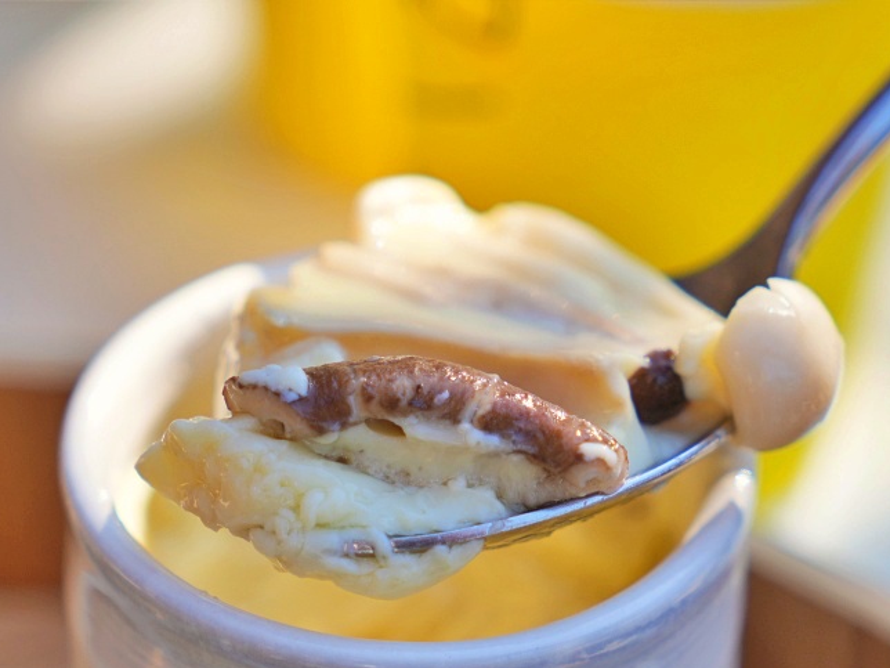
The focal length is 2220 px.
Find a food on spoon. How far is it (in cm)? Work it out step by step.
Position in the image: (492, 349)
Edges: (149, 448), (824, 316)
Apparent size = √((824 − 149)² + (448 − 316)²) = 688 px
Physical size ≈ 7.2 cm
Depth = focal length × physical size ÷ apparent size = 2220 × 7.2 ÷ 688 = 23.2 cm
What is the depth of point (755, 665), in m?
0.30
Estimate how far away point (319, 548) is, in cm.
21.4
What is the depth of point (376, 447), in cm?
22.3
